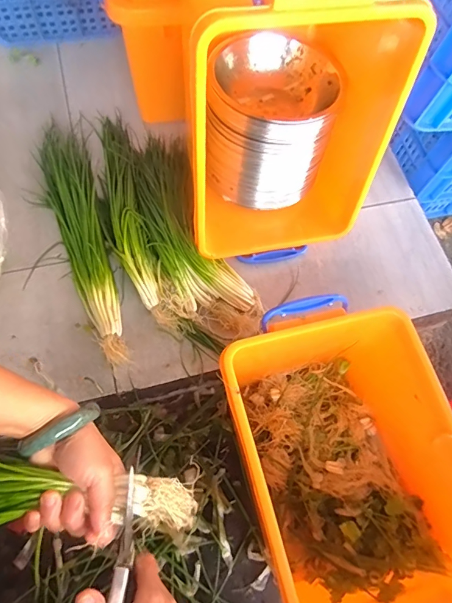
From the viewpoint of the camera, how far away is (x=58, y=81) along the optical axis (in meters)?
0.81

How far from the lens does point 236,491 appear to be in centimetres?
67.6

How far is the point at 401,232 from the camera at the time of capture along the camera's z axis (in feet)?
2.48

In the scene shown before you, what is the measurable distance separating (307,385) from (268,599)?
1.056 ft

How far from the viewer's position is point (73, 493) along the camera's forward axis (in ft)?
1.16

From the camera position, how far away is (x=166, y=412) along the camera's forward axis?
0.71 m

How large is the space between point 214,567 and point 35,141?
2.536 feet

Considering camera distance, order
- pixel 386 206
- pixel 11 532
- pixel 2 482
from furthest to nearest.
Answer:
pixel 386 206
pixel 11 532
pixel 2 482

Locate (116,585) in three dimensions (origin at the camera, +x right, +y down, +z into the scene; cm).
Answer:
(-9.3, 24.0, 35.6)

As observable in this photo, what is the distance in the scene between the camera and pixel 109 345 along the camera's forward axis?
1.981ft

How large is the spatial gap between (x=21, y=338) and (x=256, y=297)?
364mm

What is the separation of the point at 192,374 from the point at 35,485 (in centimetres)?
30.5

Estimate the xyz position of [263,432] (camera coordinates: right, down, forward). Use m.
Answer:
(0.060, 0.212, 0.680)

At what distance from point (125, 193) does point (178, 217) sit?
11.3cm

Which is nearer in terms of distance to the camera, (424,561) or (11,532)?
(424,561)

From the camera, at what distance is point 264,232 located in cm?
70.1

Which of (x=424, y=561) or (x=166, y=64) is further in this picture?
(x=166, y=64)

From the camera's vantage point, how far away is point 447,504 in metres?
0.56

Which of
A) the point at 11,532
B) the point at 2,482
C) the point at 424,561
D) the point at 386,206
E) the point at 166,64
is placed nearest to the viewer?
the point at 2,482

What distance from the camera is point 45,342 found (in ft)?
2.09

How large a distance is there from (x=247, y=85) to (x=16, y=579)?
80.2cm

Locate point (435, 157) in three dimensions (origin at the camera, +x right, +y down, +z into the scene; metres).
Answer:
(0.367, -0.252, 0.737)

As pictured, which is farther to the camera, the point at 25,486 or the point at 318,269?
the point at 318,269
